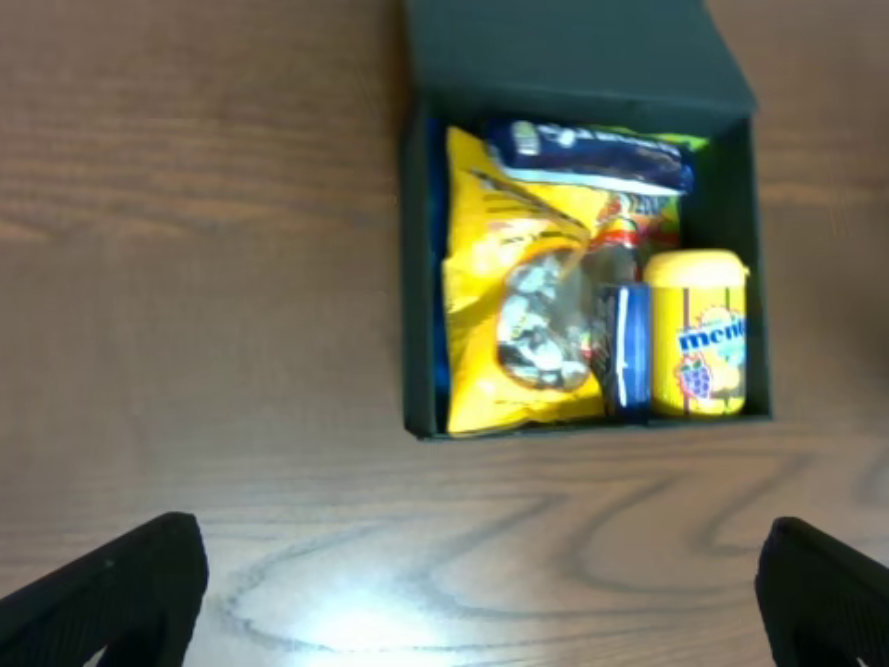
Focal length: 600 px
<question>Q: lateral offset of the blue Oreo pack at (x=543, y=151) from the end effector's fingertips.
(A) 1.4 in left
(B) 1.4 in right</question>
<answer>(B)</answer>
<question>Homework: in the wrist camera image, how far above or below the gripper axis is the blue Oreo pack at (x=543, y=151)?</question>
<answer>0.7 in up.</answer>
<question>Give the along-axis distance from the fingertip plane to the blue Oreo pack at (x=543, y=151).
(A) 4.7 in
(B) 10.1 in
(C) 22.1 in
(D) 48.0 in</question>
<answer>(B)</answer>
